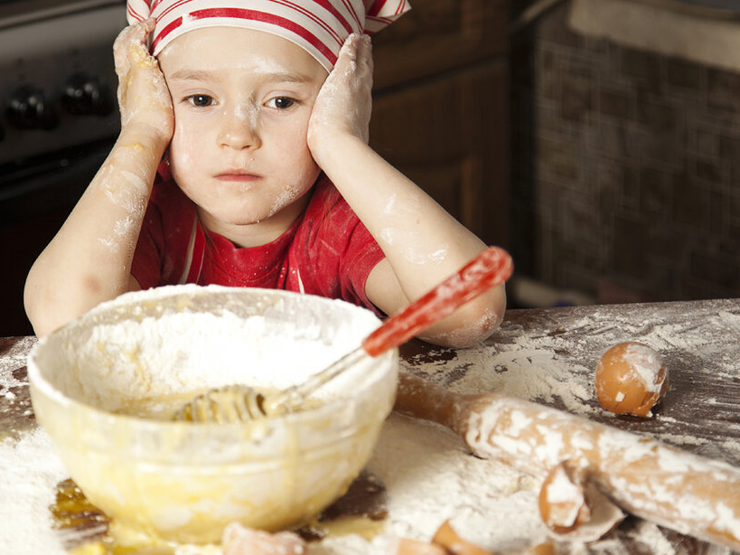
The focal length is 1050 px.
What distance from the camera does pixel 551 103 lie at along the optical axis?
9.09ft

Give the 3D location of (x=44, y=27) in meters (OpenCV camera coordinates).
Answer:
(-0.56, -0.43, 1.77)

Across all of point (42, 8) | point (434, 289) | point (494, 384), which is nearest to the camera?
point (434, 289)

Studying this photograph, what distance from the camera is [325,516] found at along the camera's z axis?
74cm

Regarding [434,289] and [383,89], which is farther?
[383,89]

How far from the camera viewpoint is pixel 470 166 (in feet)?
8.66

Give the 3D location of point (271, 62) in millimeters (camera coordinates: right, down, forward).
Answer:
(-103, -225, 1096)

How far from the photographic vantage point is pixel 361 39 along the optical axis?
3.97ft

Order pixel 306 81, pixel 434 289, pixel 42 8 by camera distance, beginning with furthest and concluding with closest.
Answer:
pixel 42 8, pixel 306 81, pixel 434 289

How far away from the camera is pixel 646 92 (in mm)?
2535

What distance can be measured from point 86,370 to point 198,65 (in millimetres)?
424

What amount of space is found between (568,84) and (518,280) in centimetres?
55

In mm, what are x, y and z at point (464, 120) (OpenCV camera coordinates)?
(231, -383, 2576)

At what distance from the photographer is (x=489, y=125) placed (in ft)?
8.64

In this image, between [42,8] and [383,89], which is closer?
[42,8]

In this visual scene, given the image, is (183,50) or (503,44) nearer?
(183,50)

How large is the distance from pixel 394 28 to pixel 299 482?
179 cm

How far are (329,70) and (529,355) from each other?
392 mm

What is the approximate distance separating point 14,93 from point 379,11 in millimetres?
780

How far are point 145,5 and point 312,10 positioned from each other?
0.24 meters

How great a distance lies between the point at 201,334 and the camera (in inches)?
34.0

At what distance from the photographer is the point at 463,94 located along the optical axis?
2.54m

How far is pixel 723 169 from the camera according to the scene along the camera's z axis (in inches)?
96.0
